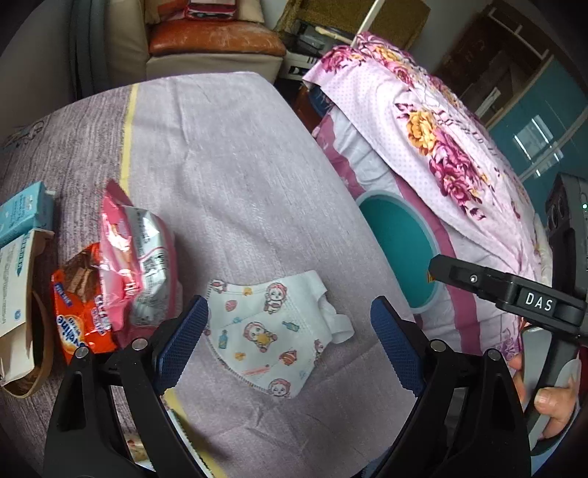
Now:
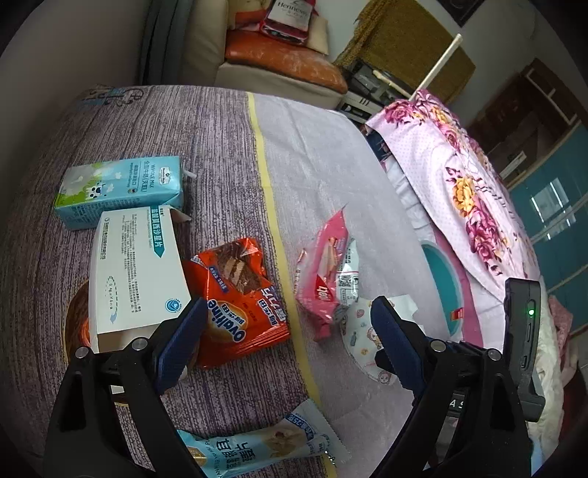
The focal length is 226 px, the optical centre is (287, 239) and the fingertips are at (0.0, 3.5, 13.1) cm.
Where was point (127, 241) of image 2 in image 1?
[6, 269]
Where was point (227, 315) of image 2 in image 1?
[72, 328]
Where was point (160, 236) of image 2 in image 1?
[22, 259]
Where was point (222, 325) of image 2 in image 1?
[68, 338]
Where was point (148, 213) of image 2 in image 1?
[21, 240]
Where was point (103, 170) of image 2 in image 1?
[0, 213]
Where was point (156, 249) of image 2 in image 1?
[17, 271]
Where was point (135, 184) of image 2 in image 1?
[14, 217]
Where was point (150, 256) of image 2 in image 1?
[14, 278]
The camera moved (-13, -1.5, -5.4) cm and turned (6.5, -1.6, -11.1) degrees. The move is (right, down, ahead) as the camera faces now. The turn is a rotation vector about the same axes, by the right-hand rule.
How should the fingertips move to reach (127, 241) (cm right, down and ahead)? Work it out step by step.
Match in image 1: (6, 269)
Lens distortion: too large to triangulate
Estimated depth: about 12.8 cm
Right of the camera: about -11.0 cm
Down from the camera: about 0.2 cm
Offset = (right, down, depth) - fingertips = (-11.0, 0.2, 12.8) - (0.0, 3.5, 13.1) = (-11.0, -3.3, -0.3) cm
Would closing now pinch that exact spot? no
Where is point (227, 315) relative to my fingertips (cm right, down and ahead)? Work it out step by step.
Match in image 1: (72, 328)
Lens distortion: too large to triangulate
Estimated depth: about 14.0 cm
Right of the camera: about -4.0 cm
Down from the camera: about 5.0 cm
Offset = (right, down, depth) - fingertips = (-4.0, 5.0, 14.0) - (0.0, 3.5, 13.1) = (-4.0, 1.5, 0.9) cm
Would closing now pinch that exact spot? maybe
